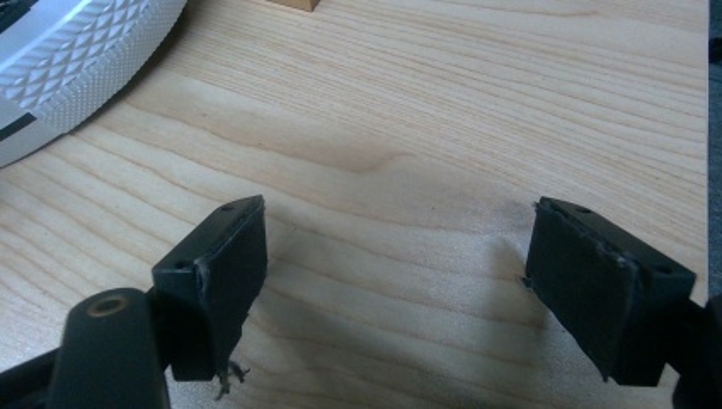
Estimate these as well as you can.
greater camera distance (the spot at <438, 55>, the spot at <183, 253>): The spot at <438, 55>.
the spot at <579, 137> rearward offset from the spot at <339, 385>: 3.3cm.
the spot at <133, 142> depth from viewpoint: 12.5cm.
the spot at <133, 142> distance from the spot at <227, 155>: 3.3cm.
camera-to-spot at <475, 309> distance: 9.9cm.
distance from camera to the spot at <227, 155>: 12.3cm.
